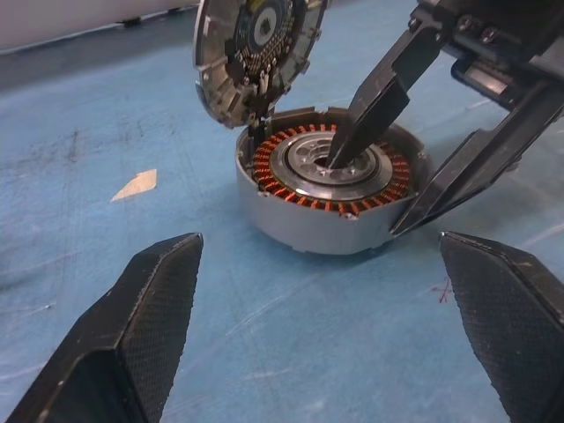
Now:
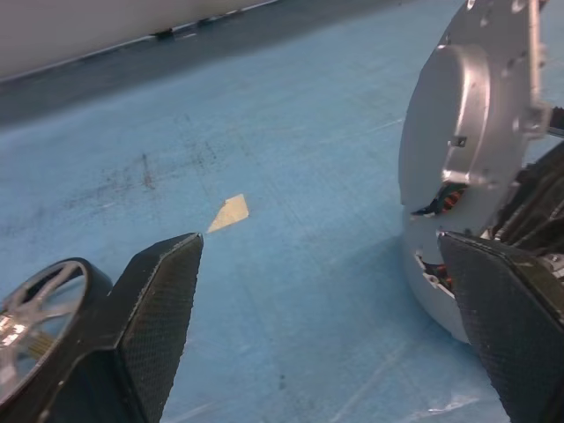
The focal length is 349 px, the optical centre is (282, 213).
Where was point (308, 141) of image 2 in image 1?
hidden
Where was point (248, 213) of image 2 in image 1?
[155, 185]
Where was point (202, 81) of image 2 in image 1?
[153, 66]
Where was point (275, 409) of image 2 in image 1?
hidden
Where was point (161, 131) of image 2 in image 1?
[99, 110]
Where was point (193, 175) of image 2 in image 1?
[115, 150]
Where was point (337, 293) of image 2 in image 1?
[215, 260]
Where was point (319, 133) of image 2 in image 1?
hidden
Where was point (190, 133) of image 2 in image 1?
[126, 112]
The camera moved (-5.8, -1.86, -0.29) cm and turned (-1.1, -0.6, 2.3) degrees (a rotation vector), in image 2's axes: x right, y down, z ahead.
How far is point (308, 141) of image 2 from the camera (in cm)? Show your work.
Match in image 1: hidden, so can't triangulate
Depth ≈ 27.3 cm
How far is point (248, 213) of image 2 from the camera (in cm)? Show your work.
Match in image 1: (155, 185)
Lens distortion: small
Without the rotation = (155, 185) rotated by (1.1, 0.6, -2.3) degrees = (158, 183)
Parallax in x = 158 - 248 = -90 px
Pixels from centre = 158 - 282 = -124 px
Depth = (focal length · move right - pixels from centre · move ahead) / parallax = (349 · (-5.8) - (-124) · (-0.29)) / (-90) = (-2024.2 - 35.96) / (-90) = -2060.16 / (-90) = 22.9 cm
